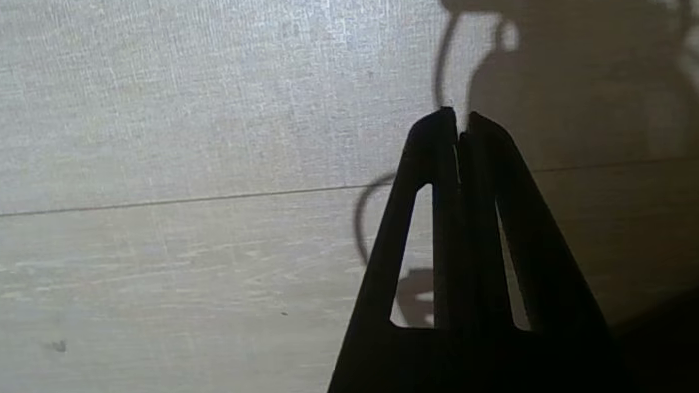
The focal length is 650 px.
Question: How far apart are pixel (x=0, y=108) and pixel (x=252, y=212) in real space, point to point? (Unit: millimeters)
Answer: About 191 mm apart.

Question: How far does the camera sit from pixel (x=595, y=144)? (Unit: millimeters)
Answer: It's 442 mm away.

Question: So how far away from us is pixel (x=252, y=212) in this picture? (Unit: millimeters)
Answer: The camera is 493 mm from pixel (x=252, y=212).

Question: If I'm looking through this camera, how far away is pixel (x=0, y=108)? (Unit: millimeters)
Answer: Roughly 478 mm from the viewpoint.

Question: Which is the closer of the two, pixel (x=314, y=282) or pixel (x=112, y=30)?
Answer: Pixel (x=112, y=30) is nearer the lens.

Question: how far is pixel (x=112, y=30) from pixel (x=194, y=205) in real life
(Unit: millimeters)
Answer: About 136 mm apart.

